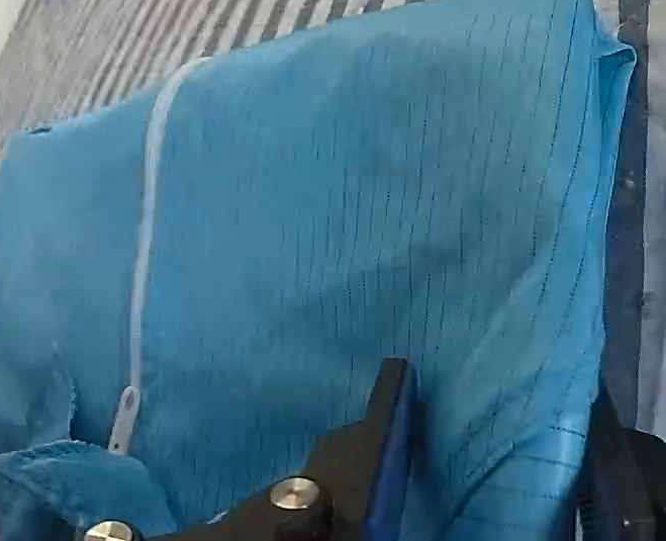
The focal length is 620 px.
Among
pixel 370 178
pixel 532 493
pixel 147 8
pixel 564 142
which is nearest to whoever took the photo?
pixel 532 493

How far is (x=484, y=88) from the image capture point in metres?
0.136

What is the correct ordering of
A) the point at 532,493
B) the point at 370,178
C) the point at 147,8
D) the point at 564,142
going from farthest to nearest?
the point at 147,8, the point at 370,178, the point at 564,142, the point at 532,493

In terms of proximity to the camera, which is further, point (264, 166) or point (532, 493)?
point (264, 166)

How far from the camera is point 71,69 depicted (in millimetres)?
480

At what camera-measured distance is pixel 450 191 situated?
0.138 metres

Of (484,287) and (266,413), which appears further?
(266,413)

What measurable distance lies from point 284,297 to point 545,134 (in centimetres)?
8.0

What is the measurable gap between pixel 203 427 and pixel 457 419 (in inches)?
3.66

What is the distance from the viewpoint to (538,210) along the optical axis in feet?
0.398

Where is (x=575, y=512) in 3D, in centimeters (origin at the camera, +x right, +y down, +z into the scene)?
(4.0, 4.3, 9.6)

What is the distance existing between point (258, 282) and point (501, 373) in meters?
0.082

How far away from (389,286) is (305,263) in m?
0.028

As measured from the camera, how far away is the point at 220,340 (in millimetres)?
179

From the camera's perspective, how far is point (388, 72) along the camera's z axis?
153 mm

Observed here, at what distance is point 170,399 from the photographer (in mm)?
190

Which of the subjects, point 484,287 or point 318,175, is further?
point 318,175

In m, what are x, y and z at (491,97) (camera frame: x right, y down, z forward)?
(0.035, -0.039, 0.135)

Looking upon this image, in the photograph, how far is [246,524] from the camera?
0.079 metres

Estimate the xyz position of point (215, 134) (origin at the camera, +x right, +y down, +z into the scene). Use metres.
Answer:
(-0.038, -0.041, 0.192)

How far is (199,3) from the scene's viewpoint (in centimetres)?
36.2

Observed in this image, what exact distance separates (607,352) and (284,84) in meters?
0.116

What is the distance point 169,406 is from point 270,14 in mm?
207
